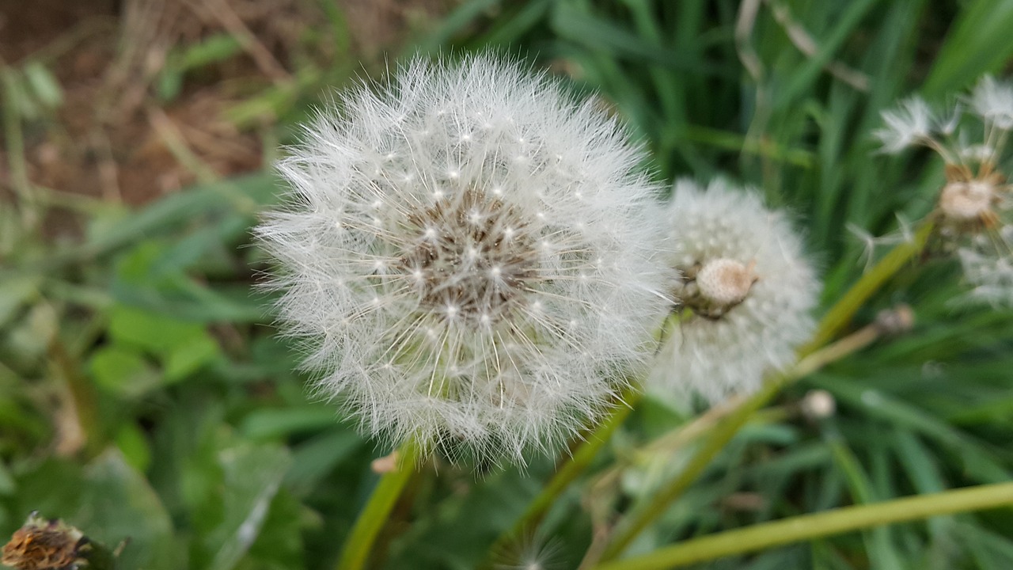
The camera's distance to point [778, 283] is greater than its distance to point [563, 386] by 2.4 cm.
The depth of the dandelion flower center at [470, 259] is 9.8 cm.
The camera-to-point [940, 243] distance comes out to 11.3 cm.
